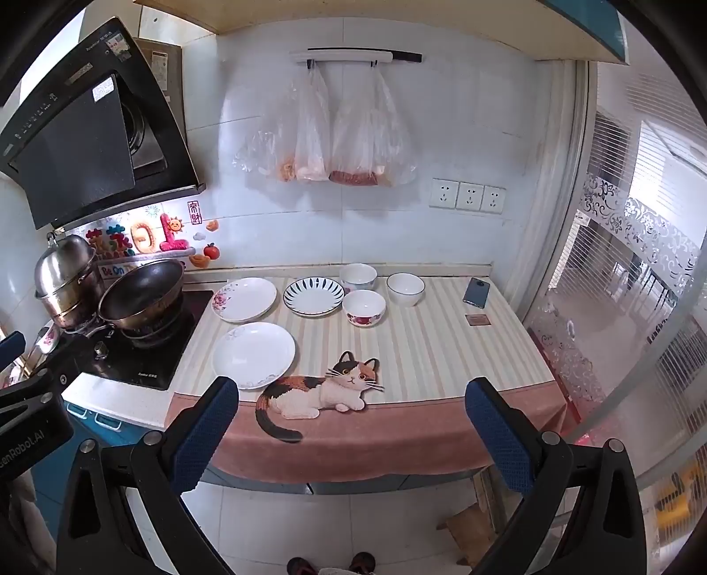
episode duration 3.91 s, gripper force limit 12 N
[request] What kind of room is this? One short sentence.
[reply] It's a kitchen.
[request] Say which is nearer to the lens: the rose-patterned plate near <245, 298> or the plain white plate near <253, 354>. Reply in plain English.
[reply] The nearer one is the plain white plate.
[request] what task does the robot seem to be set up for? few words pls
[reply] Sorting or arranging dishes
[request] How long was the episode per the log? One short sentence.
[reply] The episode lasted 3.91 s.
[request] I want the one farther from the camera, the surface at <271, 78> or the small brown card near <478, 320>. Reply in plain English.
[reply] Farther: the small brown card near <478, 320>
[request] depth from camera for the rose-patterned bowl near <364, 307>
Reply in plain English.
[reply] About 75.8 cm from the camera.
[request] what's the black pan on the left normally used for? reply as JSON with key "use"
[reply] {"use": "frying or stir-frying food"}
